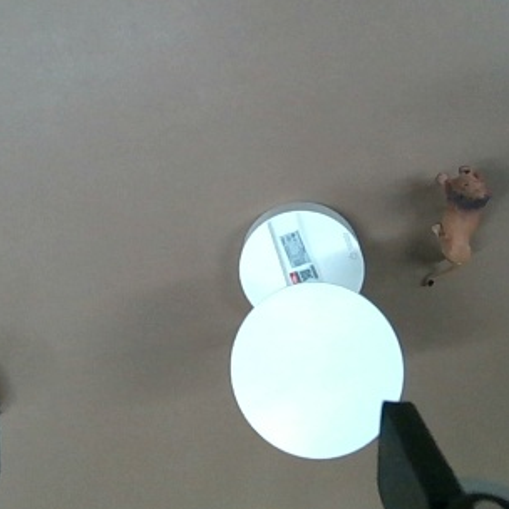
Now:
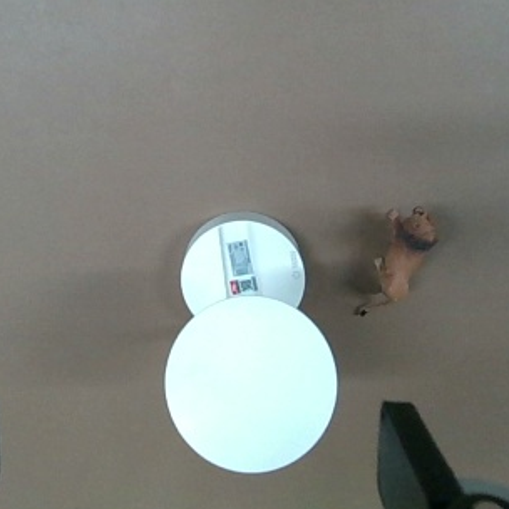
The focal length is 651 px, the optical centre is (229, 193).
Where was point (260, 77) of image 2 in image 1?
[281, 68]
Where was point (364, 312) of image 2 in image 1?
[431, 281]
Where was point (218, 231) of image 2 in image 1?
[268, 226]
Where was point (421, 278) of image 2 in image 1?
[482, 237]
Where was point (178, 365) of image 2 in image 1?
[240, 365]
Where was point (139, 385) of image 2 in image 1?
[222, 390]
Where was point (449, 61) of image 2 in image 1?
[470, 12]
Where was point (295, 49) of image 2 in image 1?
[310, 33]
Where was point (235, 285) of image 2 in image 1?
[295, 276]
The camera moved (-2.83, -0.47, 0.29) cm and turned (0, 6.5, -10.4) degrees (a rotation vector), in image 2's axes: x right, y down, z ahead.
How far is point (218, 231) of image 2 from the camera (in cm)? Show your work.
In image 1: (268, 226)
Lens distortion: small
Without the rotation = (268, 226) rotated by (0, -6.5, 10.4) degrees = (188, 226)
Disparity in x = 188 − 218 = -30 px
Pixels from centre = 188 − 229 = -41 px
Depth = (focal length × move right − pixels from centre × move ahead) ÷ disparity = (651 × (-2.83) − (-41) × 0.29) ÷ (-30) = (-1842.33 − (-11.89)) ÷ (-30) = -1830.44 ÷ (-30) = 61.0 cm
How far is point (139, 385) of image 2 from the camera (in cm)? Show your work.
In image 1: (222, 390)
Lens distortion: small
Without the rotation = (222, 390) rotated by (0, -6.5, 10.4) degrees = (112, 381)
Disparity in x = 112 − 139 = -27 px
Pixels from centre = 112 − 229 = -117 px
Depth = (focal length × move right − pixels from centre × move ahead) ÷ disparity = (651 × (-2.83) − (-117) × 0.29) ÷ (-27) = (-1842.33 − (-33.93)) ÷ (-27) = -1808.4 ÷ (-27) = 67.0 cm
